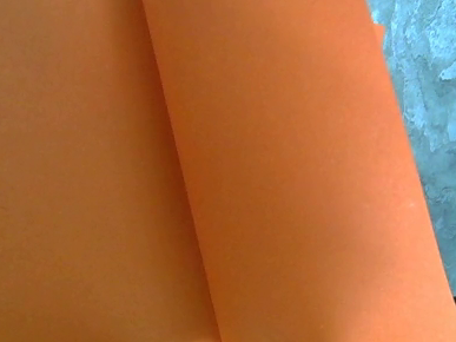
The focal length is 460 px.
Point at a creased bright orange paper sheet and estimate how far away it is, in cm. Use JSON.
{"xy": [325, 277], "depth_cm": 8.3}
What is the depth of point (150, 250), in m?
0.080
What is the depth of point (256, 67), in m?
0.073
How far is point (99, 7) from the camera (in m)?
0.062
